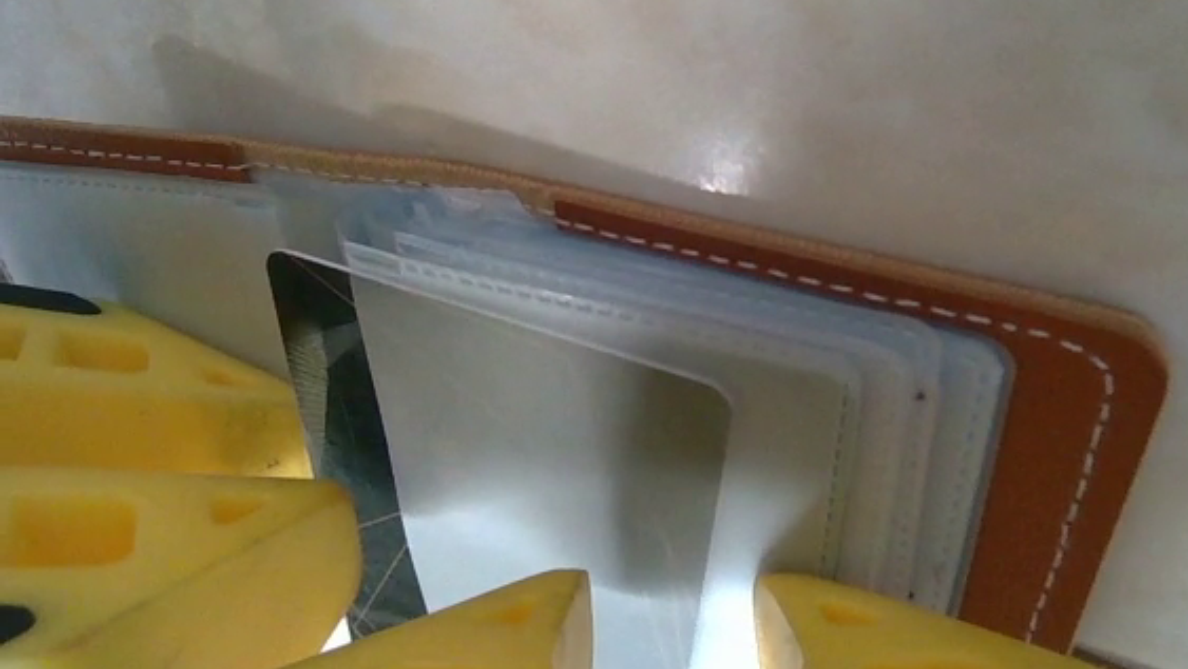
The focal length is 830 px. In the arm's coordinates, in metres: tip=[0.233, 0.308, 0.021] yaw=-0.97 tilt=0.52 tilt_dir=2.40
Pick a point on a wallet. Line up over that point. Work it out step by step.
Wallet: at (551, 374)
Spot straight below the gripper: (695, 586)
Gap right in the image: about -0.017 m
Gap up in the image: about 0.025 m
Image right, in the arm's axes = (cos(yaw), sin(yaw)) = (cos(-0.97), sin(-0.97)) = (0.565, -0.825)
Image up, in the arm's axes = (-sin(yaw), cos(yaw)) = (0.825, 0.565)
Move = gap right * image right + gap up * image up = -0.017 * (0.565, -0.825) + 0.025 * (0.825, 0.565) = (0.011, 0.028) m
Goal = tip + move = (0.233, 0.308) + (0.011, 0.028) = (0.244, 0.336) m
Distance to move = sqrt(0.011^2 + 0.028^2) = 0.030 m
Lined up before the move (within 0.02 m)? 0.030 >= 0.02, so no
